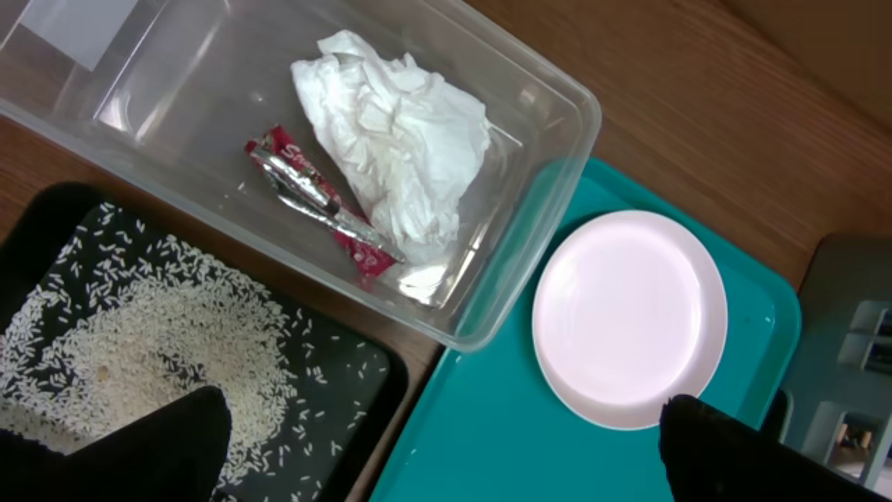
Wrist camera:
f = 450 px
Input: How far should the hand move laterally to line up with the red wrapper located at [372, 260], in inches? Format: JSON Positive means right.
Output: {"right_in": -2.2}
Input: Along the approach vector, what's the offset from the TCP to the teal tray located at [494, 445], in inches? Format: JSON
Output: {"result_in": 7.8}
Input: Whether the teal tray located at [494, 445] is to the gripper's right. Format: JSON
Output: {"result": true}
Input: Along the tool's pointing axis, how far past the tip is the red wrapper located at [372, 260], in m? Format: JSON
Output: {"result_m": 0.233}
